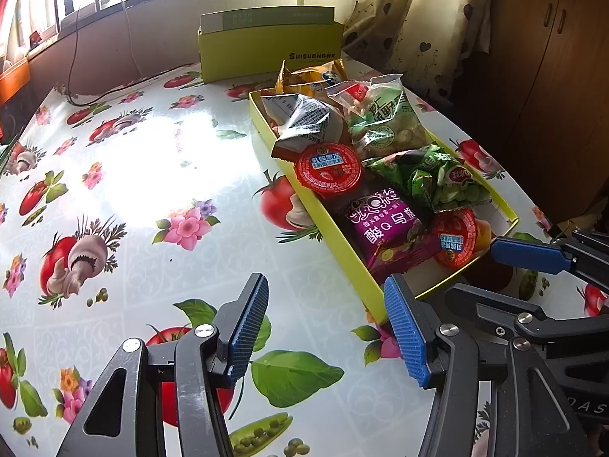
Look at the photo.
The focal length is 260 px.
<question>Need to know the nearer one: the red cup lid at (329, 169) or the yellow-green box at (249, 50).
1) the yellow-green box 2) the red cup lid</question>
<answer>2</answer>
<question>I'd like to know the width of the red cup lid at (329, 169).
1) 47 millimetres 2) 27 millimetres</question>
<answer>1</answer>
<question>Report the depth value at the purple packet at (392, 239).
1) 72 millimetres 2) 107 millimetres 3) 49 millimetres 4) 157 millimetres</question>
<answer>4</answer>
